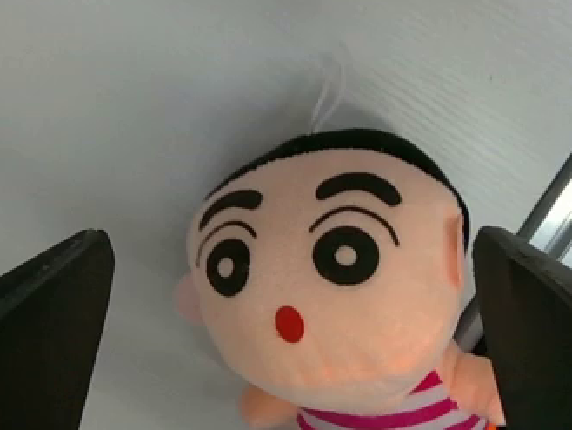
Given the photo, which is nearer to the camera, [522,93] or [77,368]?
[77,368]

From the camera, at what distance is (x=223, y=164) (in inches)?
12.65

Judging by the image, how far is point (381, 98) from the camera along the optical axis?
31.1 cm

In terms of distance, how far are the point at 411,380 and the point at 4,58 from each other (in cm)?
22.8

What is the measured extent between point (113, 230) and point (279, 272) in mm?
120

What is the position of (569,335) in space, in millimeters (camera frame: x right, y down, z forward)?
(40, 17, 98)

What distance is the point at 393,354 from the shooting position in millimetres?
247

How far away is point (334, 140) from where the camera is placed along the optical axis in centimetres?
27.6

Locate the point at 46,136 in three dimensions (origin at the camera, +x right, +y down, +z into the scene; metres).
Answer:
(-0.113, -0.037, 0.319)

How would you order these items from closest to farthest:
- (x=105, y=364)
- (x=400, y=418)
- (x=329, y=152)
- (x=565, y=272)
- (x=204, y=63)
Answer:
(x=565, y=272)
(x=329, y=152)
(x=400, y=418)
(x=204, y=63)
(x=105, y=364)

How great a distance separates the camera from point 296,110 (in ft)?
1.029

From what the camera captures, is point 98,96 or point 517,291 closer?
point 517,291

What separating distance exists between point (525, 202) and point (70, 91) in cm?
22.2

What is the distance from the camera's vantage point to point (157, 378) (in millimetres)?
352

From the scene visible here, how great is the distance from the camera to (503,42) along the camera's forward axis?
30.4cm

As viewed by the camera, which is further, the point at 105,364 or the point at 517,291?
the point at 105,364

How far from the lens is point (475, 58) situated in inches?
12.07

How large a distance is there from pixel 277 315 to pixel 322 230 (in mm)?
35

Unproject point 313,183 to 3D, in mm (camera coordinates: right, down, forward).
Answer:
(10, -12, 248)

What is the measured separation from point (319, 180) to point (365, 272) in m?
0.038

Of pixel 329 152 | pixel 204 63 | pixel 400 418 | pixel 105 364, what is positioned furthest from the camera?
pixel 105 364

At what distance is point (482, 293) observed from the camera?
146 mm

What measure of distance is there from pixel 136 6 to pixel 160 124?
0.181 feet
